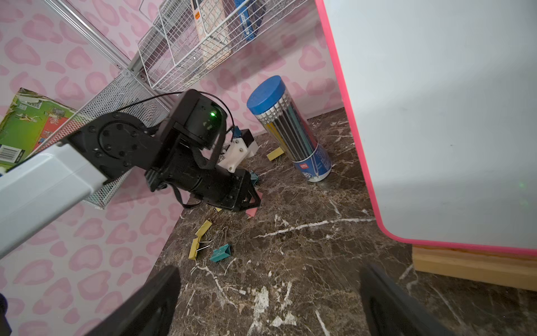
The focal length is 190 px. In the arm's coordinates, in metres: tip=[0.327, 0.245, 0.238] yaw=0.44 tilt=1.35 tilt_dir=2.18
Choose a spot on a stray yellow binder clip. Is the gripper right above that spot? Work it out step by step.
Stray yellow binder clip: at (273, 155)
Going straight down, the gripper lands: below the picture
Error right in the picture ≈ -0.126 m
Error up in the picture ≈ 0.381 m
Picture right, in the arm's axes = (cos(yaw), sin(yaw)) = (cos(0.44), sin(0.44)) = (0.905, 0.426)
Picture up, in the arm's axes = (-sin(yaw), cos(yaw)) = (-0.426, 0.905)
Move = error right × picture right + error up × picture up = -0.126 × (0.905, 0.426) + 0.381 × (-0.426, 0.905) = (-0.276, 0.291) m
Target = tip + move = (0.327, 0.245) + (-0.276, 0.291) = (0.051, 0.536) m
Length of the move = √((-0.276)² + 0.291²) = 0.401 m
Lined up (within 0.02 m)? 0.401 ≥ 0.02, so no
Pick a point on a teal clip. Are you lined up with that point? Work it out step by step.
Teal clip: at (222, 252)
Going straight down, the gripper lands: below the picture
Error right in the picture ≈ -0.274 m
Error up in the picture ≈ 0.161 m
Picture right, in the arm's axes = (cos(yaw), sin(yaw)) = (cos(0.44), sin(0.44)) = (0.905, 0.426)
Picture up, in the arm's axes = (-sin(yaw), cos(yaw)) = (-0.426, 0.905)
Move = error right × picture right + error up × picture up = -0.274 × (0.905, 0.426) + 0.161 × (-0.426, 0.905) = (-0.317, 0.029) m
Target = tip + move = (0.327, 0.245) + (-0.317, 0.029) = (0.010, 0.274) m
Length of the move = √((-0.317)² + 0.029²) = 0.318 m
Lined up (within 0.02 m)? 0.318 ≥ 0.02, so no
